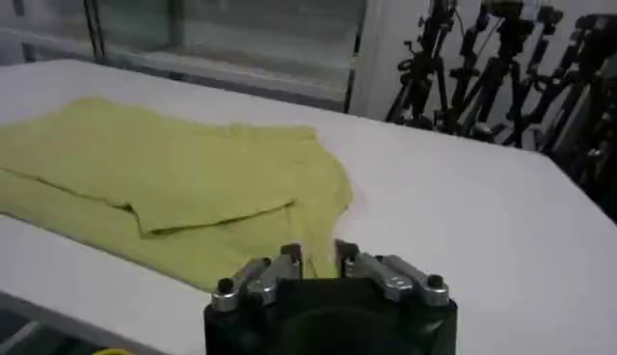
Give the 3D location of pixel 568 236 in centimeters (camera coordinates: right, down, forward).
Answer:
(32.2, 6.7, 39.7)

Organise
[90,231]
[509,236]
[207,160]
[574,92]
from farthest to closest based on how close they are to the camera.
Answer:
[574,92] > [207,160] > [509,236] > [90,231]

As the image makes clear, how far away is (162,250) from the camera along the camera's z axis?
0.292 meters

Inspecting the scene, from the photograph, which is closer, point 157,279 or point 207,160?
point 157,279

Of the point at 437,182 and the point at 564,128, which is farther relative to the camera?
the point at 564,128

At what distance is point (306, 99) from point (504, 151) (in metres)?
1.039

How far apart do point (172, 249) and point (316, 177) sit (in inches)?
8.32

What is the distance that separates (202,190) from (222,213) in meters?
0.055

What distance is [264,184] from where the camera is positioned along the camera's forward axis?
40.9cm

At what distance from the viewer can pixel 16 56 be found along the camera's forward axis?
1.830m

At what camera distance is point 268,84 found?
1.189 meters

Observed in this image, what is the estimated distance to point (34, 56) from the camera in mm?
1781

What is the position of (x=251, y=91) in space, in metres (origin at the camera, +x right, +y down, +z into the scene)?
(-0.300, -0.451, 1.562)

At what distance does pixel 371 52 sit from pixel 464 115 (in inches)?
19.89

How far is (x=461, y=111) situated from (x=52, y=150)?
122.3cm

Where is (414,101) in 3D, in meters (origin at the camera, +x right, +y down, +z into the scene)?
(0.357, -0.287, 1.119)

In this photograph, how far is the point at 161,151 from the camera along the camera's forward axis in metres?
0.458

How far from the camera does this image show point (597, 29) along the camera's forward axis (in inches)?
40.50

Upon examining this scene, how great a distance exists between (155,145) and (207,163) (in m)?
0.099

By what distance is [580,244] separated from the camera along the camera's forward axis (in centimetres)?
38.5

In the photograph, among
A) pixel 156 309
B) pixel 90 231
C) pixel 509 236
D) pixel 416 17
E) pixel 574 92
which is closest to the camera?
pixel 156 309

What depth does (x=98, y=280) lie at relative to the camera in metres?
0.256

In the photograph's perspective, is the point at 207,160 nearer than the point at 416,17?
Yes
